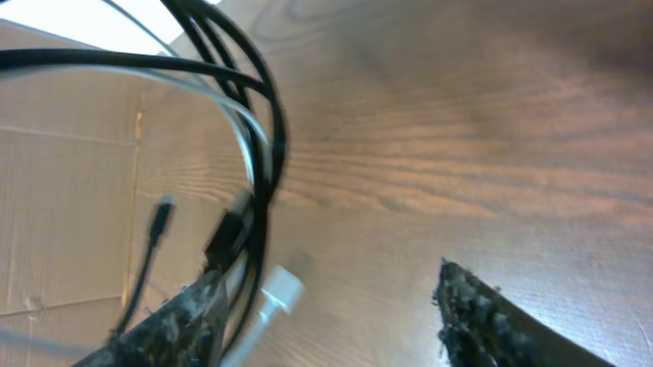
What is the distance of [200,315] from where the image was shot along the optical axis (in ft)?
0.26

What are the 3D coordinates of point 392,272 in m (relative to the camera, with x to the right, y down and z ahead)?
(0.060, 0.079, 0.289)

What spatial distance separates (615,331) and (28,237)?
0.95 metres

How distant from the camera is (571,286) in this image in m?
0.20

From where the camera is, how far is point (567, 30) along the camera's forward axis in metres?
0.21

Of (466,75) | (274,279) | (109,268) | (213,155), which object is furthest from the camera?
(109,268)

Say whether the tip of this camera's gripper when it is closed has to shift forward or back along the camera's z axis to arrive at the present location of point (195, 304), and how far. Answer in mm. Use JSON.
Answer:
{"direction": "back", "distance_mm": 18}

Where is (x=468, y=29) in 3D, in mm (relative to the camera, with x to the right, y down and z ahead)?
(114, -120, 257)

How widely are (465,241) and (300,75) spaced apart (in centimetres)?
26.6

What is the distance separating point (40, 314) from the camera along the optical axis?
0.72 m

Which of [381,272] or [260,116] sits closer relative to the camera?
[381,272]

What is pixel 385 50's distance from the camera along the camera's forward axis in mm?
312

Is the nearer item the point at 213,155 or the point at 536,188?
the point at 536,188

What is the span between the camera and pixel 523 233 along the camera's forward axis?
0.722ft

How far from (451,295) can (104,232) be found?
91.5 centimetres

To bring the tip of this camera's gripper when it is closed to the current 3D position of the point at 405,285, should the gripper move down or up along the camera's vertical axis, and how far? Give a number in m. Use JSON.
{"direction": "down", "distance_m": 0.053}

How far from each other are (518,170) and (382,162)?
0.11 meters

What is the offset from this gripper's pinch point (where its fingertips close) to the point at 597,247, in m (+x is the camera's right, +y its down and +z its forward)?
(0.161, 0.004, 0.098)

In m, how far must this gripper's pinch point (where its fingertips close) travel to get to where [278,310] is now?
0.33

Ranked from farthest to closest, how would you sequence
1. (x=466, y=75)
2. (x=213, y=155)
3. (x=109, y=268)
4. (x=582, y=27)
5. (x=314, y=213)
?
(x=109, y=268)
(x=213, y=155)
(x=314, y=213)
(x=466, y=75)
(x=582, y=27)

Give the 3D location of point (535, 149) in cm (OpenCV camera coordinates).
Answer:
(14.1, -2.2, 21.9)

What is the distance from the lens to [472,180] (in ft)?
0.81

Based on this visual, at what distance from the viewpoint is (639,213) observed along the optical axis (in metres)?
0.18

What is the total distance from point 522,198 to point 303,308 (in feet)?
0.81

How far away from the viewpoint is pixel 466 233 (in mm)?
247

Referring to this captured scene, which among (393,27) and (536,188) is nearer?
(536,188)
